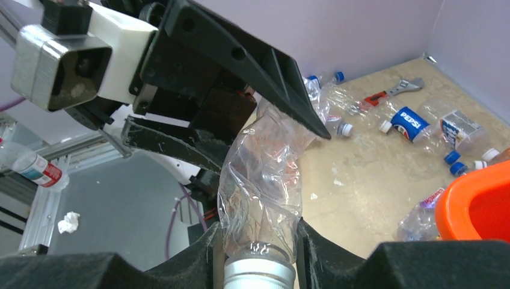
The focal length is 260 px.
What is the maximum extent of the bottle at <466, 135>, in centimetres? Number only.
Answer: 18.5
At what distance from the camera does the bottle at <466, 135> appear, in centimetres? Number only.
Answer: 57.3
